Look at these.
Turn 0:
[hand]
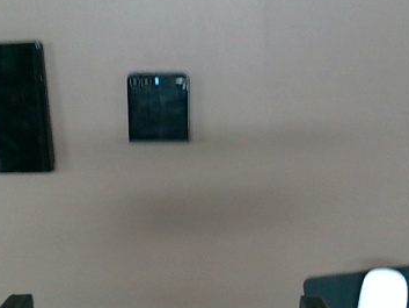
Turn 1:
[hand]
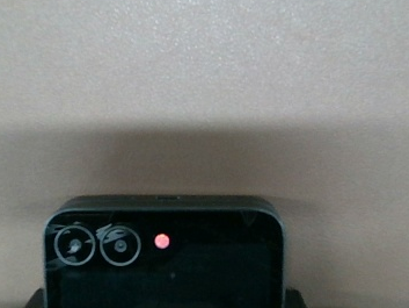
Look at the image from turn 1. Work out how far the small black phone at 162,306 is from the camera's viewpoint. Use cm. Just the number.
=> 13.5
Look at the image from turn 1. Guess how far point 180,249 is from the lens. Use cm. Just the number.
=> 13.3
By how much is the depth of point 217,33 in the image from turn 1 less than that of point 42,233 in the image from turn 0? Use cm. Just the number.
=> 43.7
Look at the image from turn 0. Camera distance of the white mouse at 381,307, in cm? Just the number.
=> 57.6
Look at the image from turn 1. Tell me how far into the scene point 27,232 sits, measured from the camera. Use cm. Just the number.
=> 14.8
